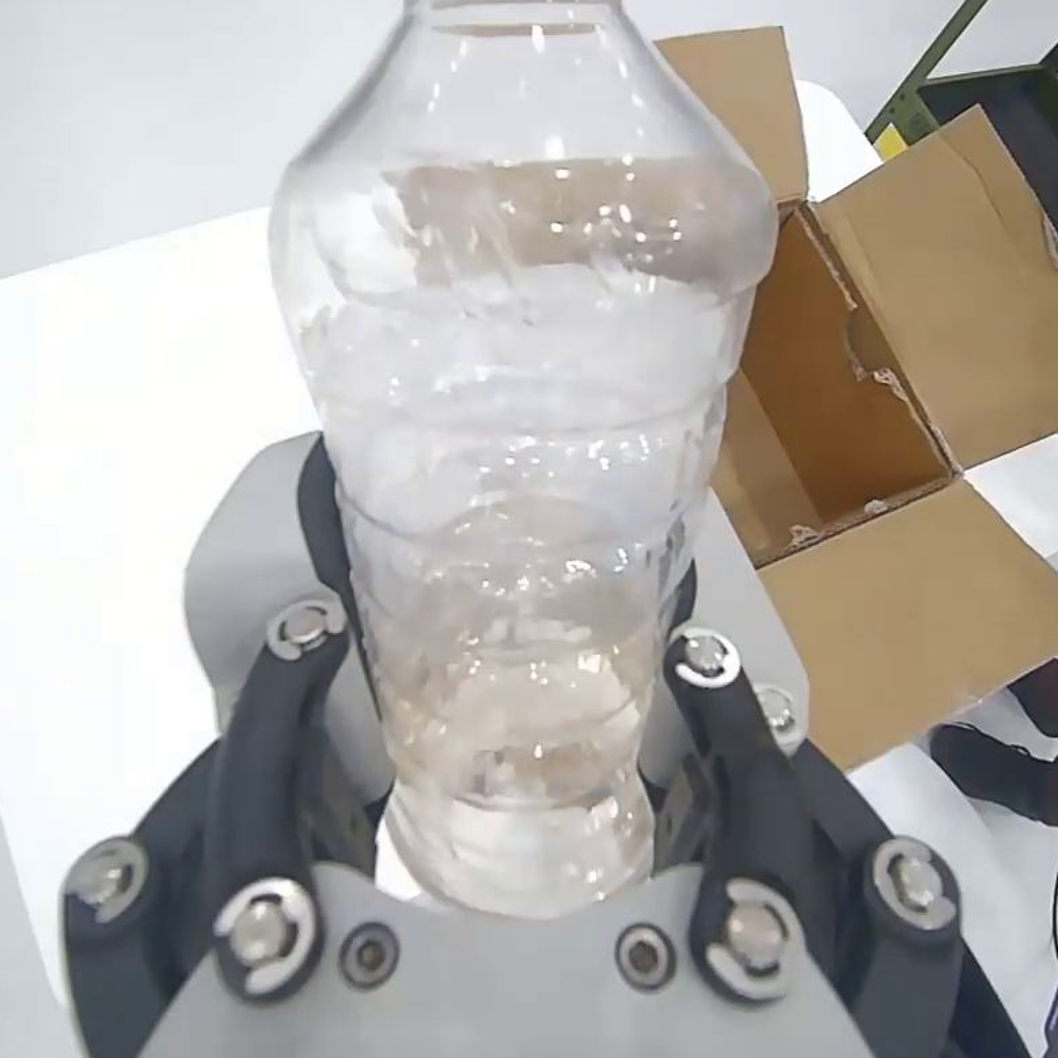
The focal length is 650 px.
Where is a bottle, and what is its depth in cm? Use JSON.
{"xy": [522, 245], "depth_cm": 7.2}
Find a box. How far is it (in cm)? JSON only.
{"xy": [926, 329], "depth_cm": 43.8}
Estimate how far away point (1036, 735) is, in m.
1.215
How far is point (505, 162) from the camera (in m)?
0.071
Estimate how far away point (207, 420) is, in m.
0.537
